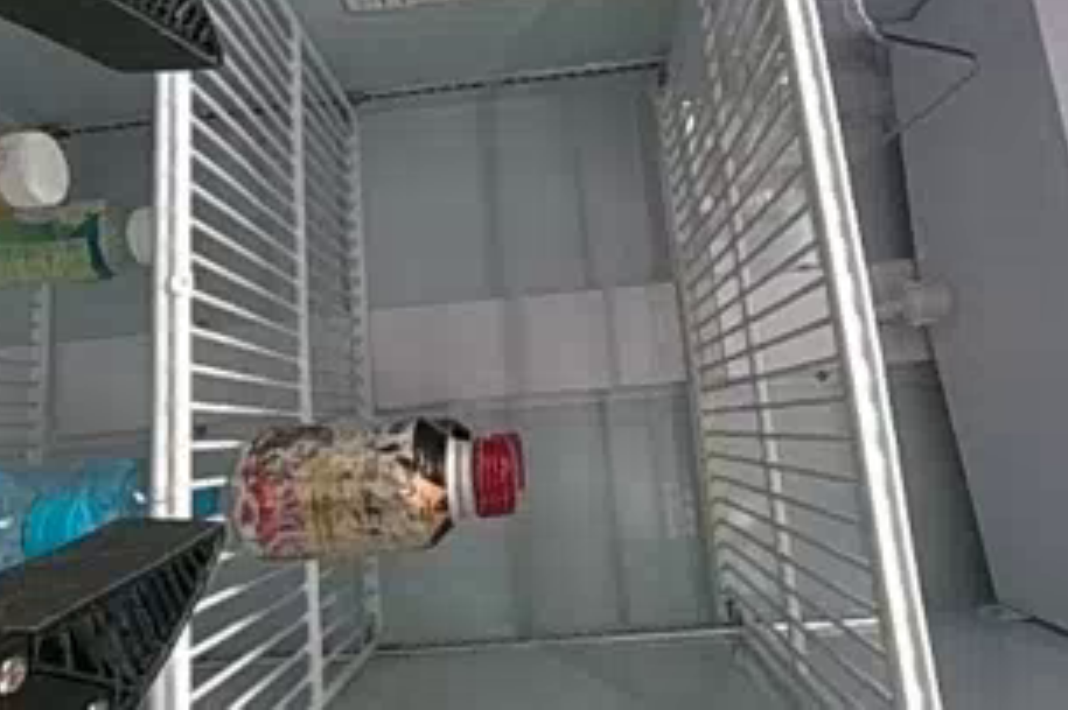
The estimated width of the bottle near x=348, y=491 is 2in.
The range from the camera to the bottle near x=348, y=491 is 14in.
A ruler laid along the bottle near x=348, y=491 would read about 5in.
